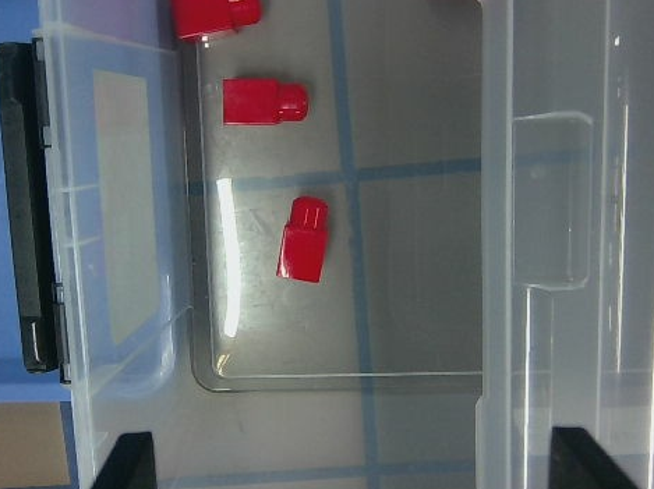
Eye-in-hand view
**Any idea how far the surface at (386, 98) is from the surface at (130, 248)? Roughly is fine.**
0.21 m

**Identify whichever of the surface at (6, 234) and the surface at (130, 248) lies farther from the camera.**
the surface at (6, 234)

**Estimate the distance between the camera and the surface at (444, 381). Roughly is fine.**
0.51 m

**Determine whether the surface at (311, 452) is positioned at a distance of less than 0.26 m from the camera.**
no

**Please determine how far apart the surface at (6, 234) and the surface at (396, 435) are. Roughly is fine.**
0.34 m

**Can you tell how far the surface at (386, 98) is from the camera? Roughly is fine.**
0.47 m

